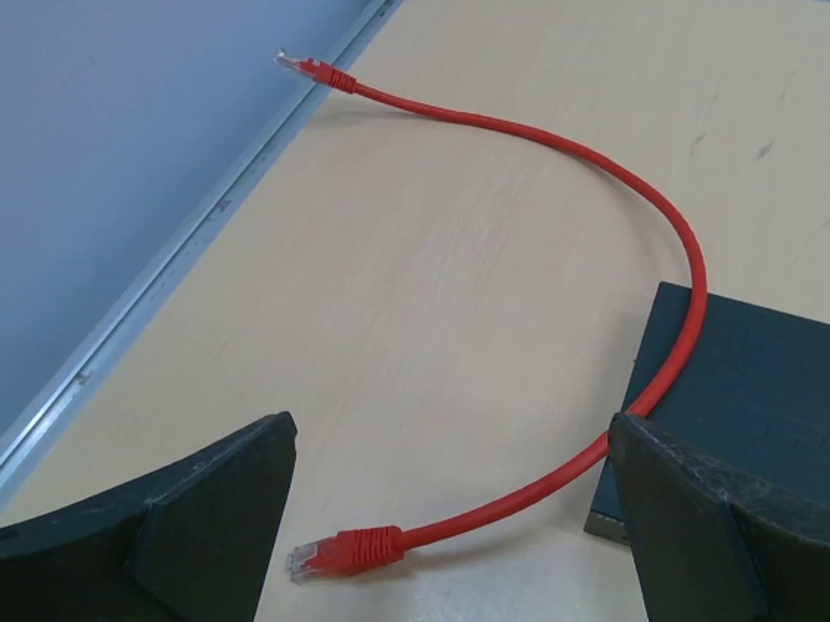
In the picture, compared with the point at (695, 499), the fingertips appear higher.
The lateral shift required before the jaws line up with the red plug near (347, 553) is 1.5 inches to the left.
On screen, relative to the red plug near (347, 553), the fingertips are higher.
